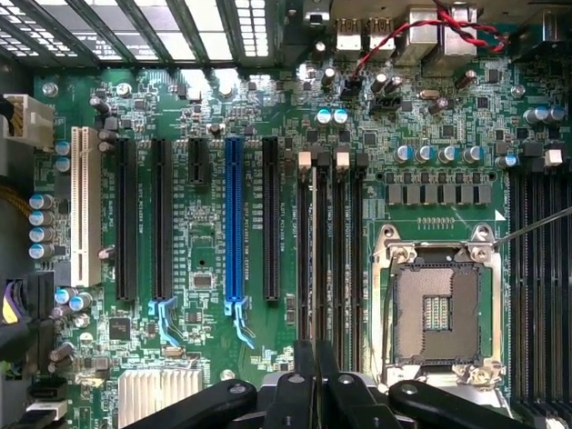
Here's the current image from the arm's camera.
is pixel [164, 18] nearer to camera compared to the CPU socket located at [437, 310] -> yep
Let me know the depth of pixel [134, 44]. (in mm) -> 183 mm
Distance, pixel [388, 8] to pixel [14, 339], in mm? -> 230 mm
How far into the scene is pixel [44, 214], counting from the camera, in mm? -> 195 mm
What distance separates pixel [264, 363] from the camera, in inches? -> 8.1 in
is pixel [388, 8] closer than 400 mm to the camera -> yep
